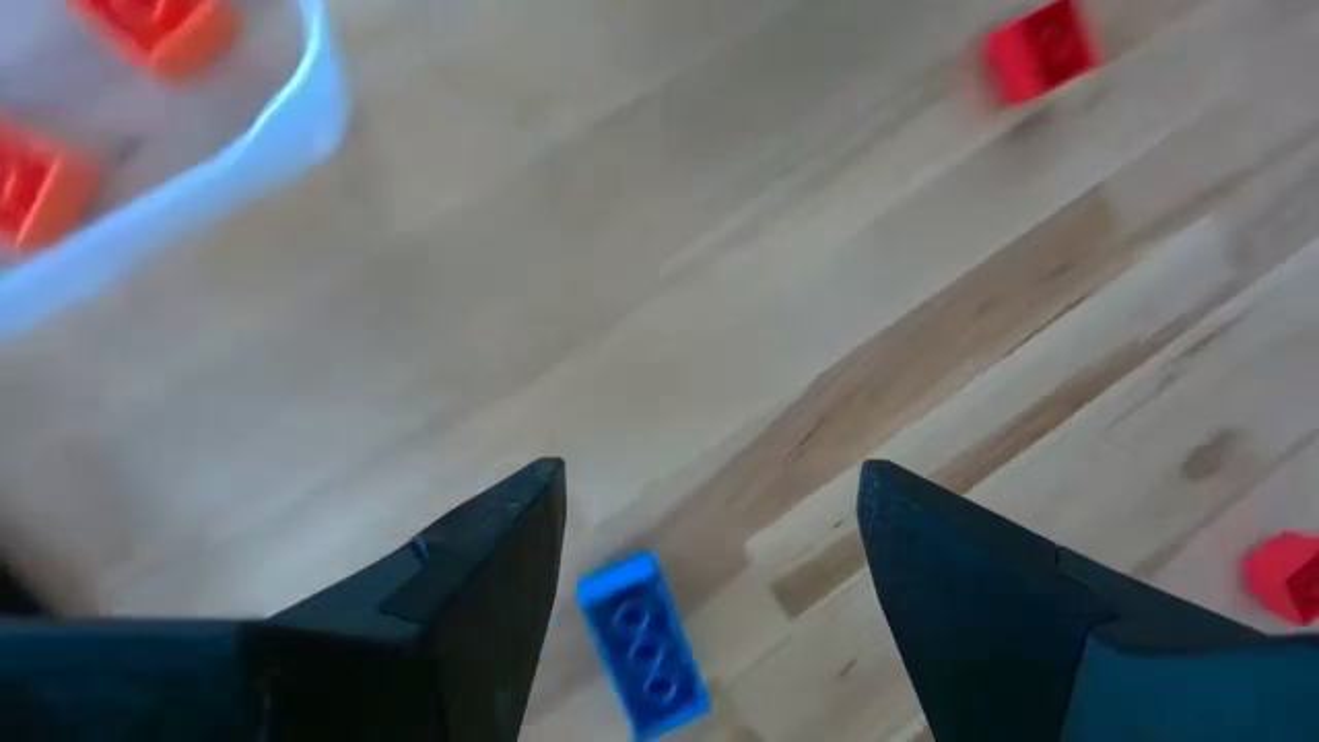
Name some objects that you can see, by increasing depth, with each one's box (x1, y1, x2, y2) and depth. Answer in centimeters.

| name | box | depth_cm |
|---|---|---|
| clear plastic container | [0, 0, 350, 342] | 22.7 |
| blue toy brick | [577, 552, 711, 740] | 25.5 |
| red toy brick | [985, 0, 1098, 103] | 26.9 |

